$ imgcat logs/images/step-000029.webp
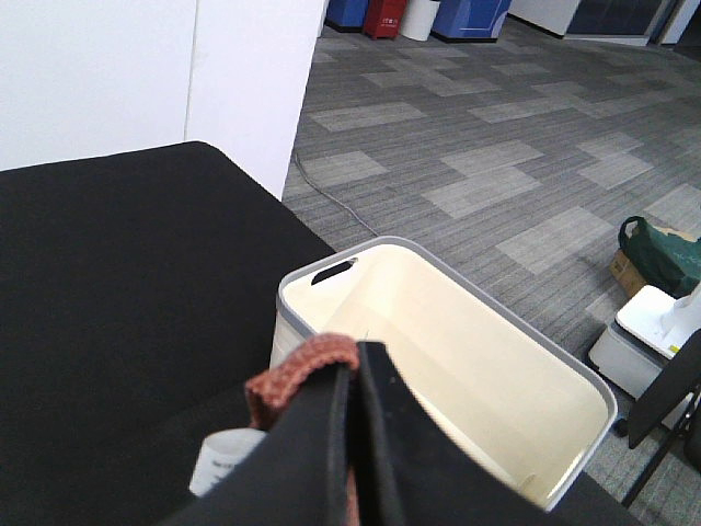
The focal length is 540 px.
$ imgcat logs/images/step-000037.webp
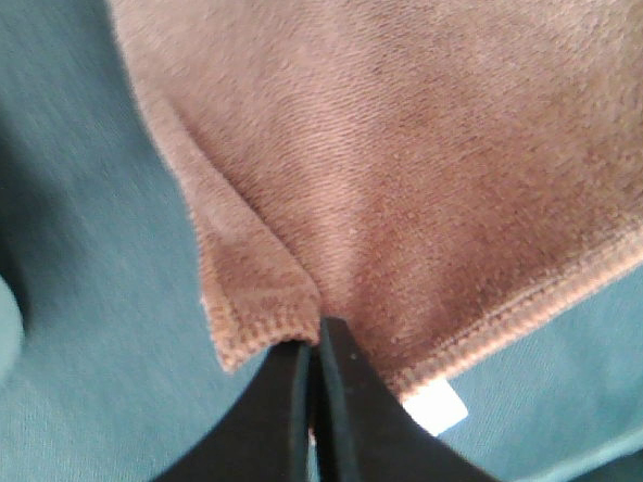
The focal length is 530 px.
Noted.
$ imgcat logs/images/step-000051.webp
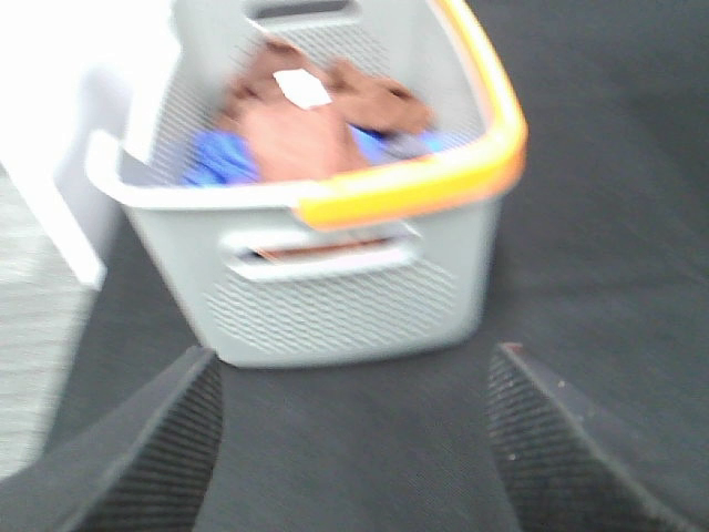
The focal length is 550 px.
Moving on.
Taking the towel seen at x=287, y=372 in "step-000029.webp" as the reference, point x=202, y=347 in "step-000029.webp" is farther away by 2 ft.
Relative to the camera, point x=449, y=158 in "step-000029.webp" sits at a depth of 11 ft.
